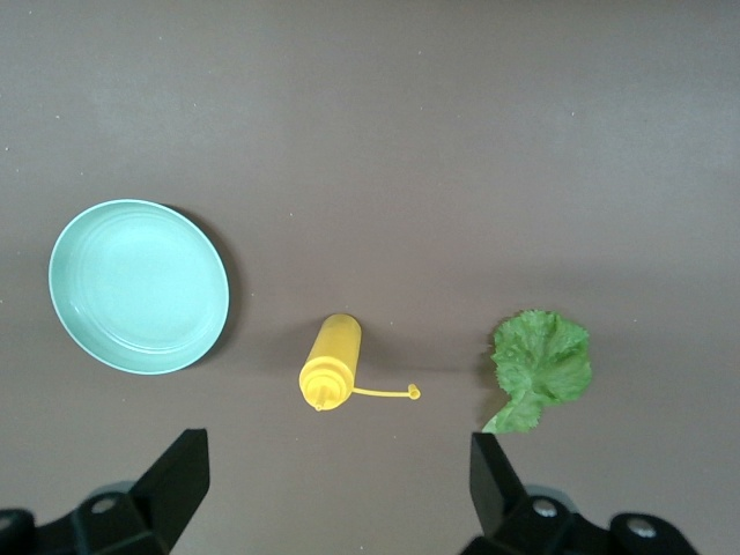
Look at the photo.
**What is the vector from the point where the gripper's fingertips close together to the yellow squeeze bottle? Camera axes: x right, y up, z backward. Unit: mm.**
(-25, -15, -210)

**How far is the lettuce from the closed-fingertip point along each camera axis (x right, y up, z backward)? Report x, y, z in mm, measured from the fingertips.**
(204, -31, -351)

